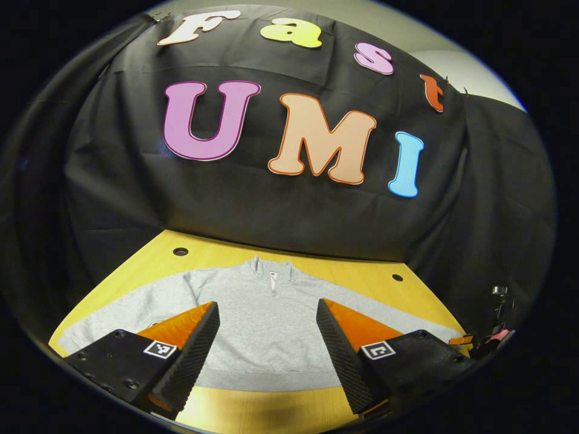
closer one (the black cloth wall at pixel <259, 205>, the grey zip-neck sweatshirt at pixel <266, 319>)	The grey zip-neck sweatshirt
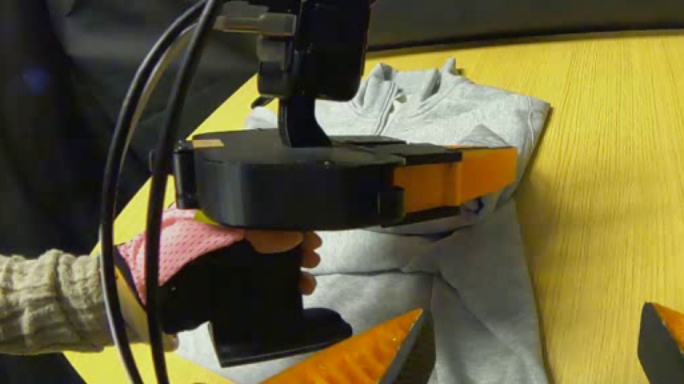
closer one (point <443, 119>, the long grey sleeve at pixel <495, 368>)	The long grey sleeve at pixel <495, 368>
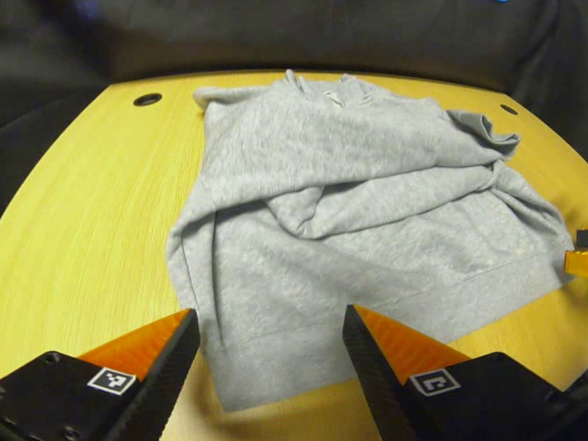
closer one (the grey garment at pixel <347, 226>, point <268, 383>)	Point <268, 383>
